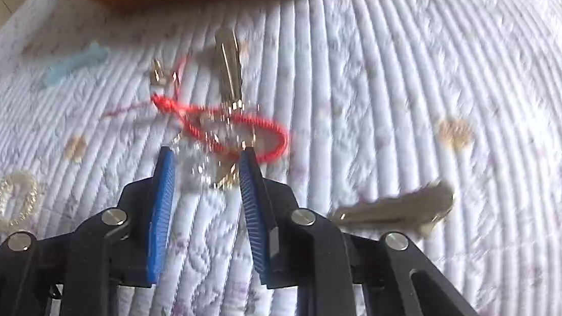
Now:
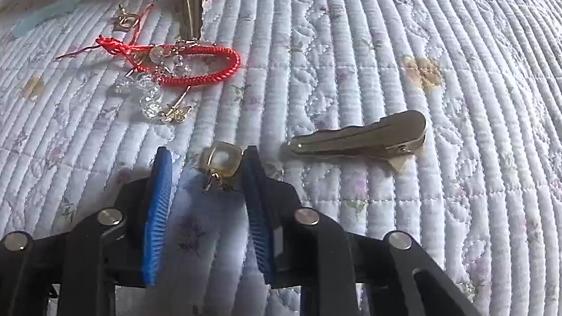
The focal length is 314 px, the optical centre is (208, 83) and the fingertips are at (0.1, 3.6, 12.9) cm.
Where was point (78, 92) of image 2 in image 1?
[124, 156]
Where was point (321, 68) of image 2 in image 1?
[360, 133]
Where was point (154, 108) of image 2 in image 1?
[207, 178]
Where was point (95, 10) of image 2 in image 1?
[128, 60]
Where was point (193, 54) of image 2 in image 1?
[242, 122]
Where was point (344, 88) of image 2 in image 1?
[382, 155]
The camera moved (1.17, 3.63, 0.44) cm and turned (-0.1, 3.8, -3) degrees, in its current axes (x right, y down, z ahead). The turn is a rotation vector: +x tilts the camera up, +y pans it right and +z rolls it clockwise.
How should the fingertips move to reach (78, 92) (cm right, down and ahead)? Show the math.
Same point in image 1: (124, 156)
Lens distortion: small
Corrected for the turn = (124, 156) rotated by (0.1, -3.8, 3) degrees = (97, 152)
Shift in y = 152 - 92 = 60 px
Pixels from centre = 152 - 83 = 69 px
Depth = (focal length · move down - pixels from centre · move ahead) / shift = (314 · 3.63 - 69 · 0.44) / 60 = (1139.82 - 30.36) / 60 = 1109.46 / 60 = 18.5 cm
Right of the camera ≈ -8.1 cm
Down from the camera ≈ 0.5 cm
Offset = (right, down, depth) - fingertips = (-8.1, 0.5, 18.5) - (0.1, 3.6, 12.9) = (-8.2, -3.1, 5.6) cm
Would closing now pinch that exact spot? no
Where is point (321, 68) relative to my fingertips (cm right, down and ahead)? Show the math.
Same point in image 1: (360, 133)
Lens distortion: too large to triangulate
Depth by eye ≈ 14.4 cm
Right of the camera ≈ 5.4 cm
Down from the camera ≈ -0.7 cm
Offset = (right, down, depth) - fingertips = (5.4, -0.7, 14.4) - (0.1, 3.6, 12.9) = (5.3, -4.3, 1.5) cm
Would closing now pinch that exact spot? no
